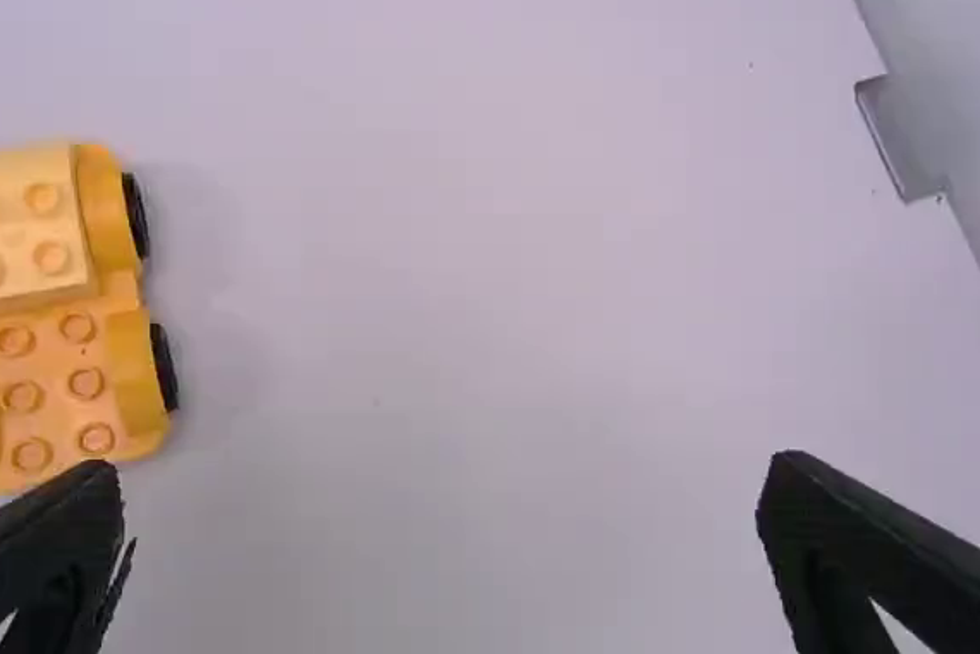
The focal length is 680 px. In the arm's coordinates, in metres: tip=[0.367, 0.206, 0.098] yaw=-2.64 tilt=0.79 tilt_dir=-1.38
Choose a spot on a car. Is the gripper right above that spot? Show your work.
Car: at (69, 379)
Spot straight below the gripper: (322, 472)
Offset right in the picture ≈ -0.075 m
Offset up in the picture ≈ 0.026 m
Picture right, in the arm's axes = (cos(yaw), sin(yaw)) = (cos(-2.64), sin(-2.64)) = (-0.877, -0.481)
Picture up, in the arm's axes = (-sin(yaw), cos(yaw)) = (0.481, -0.877)
Move = offset right × picture right + offset up × picture up = -0.075 × (-0.877, -0.481) + 0.026 × (0.481, -0.877) = (0.078, 0.013) m
Target = tip + move = (0.367, 0.206) + (0.078, 0.013) = (0.445, 0.219) m
Distance to move = √(0.078² + 0.013²) = 0.079 m
Lined up (within 0.02 m)? 0.079 ≥ 0.02, so no
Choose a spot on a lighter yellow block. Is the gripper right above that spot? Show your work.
Lighter yellow block: at (14, 229)
Spot straight below the gripper: (322, 472)
Offset right in the picture ≈ -0.088 m
Offset up in the picture ≈ 0.063 m
Picture right, in the arm's axes = (cos(yaw), sin(yaw)) = (cos(-2.64), sin(-2.64)) = (-0.877, -0.481)
Picture up, in the arm's axes = (-sin(yaw), cos(yaw)) = (0.481, -0.877)
Move = offset right × picture right + offset up × picture up = -0.088 × (-0.877, -0.481) + 0.063 × (0.481, -0.877) = (0.107, -0.013) m
Target = tip + move = (0.367, 0.206) + (0.107, -0.013) = (0.474, 0.193) m
Distance to move = √(0.107² + (-0.013)²) = 0.108 m
Lined up (within 0.02 m)? 0.108 ≥ 0.02, so no
